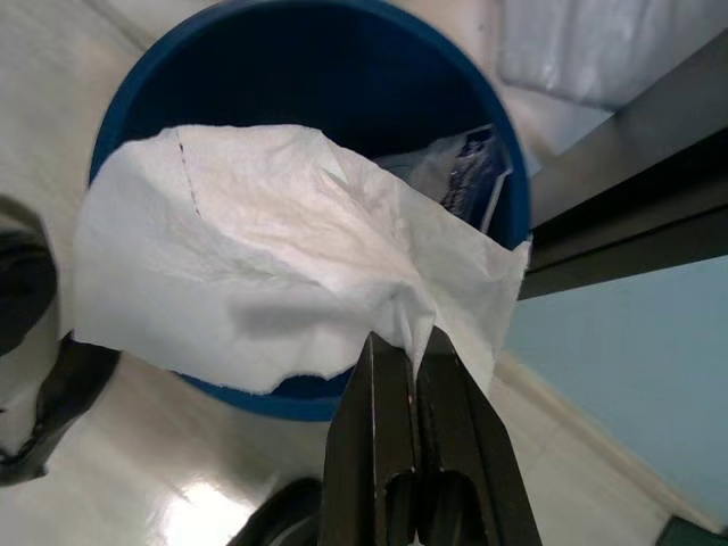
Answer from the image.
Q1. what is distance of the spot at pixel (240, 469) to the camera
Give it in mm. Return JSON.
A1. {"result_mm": 567}

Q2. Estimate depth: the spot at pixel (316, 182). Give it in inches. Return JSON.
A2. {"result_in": 5}

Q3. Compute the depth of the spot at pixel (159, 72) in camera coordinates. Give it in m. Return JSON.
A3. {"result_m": 0.28}

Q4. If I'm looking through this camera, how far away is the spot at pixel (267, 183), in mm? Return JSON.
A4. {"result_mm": 128}

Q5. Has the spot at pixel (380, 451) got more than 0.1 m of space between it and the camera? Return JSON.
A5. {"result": false}

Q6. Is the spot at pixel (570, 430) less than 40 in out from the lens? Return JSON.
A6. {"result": true}

